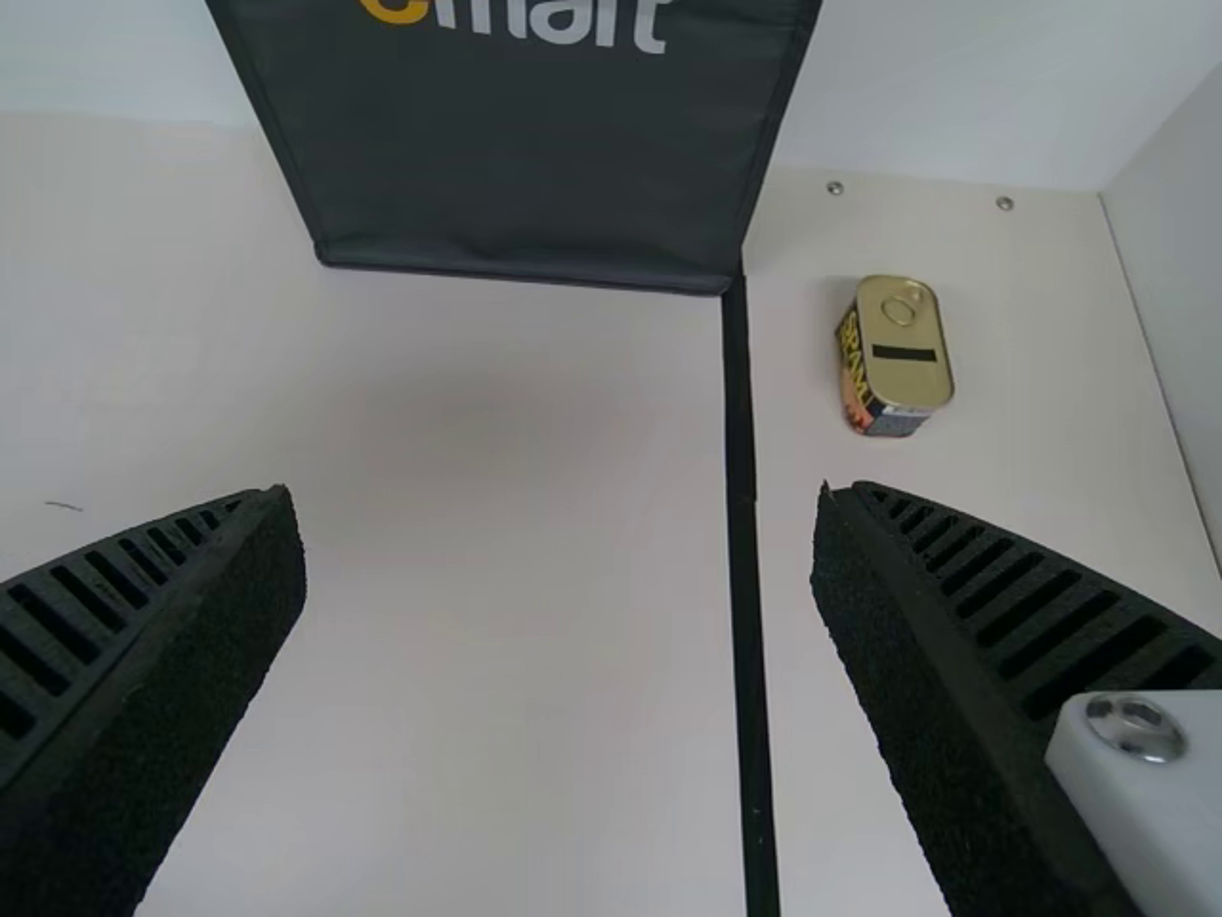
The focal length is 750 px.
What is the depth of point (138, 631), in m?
0.079
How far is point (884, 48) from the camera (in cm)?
50.8
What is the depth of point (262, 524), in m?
0.101
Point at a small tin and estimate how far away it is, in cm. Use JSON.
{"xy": [898, 381], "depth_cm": 46.3}
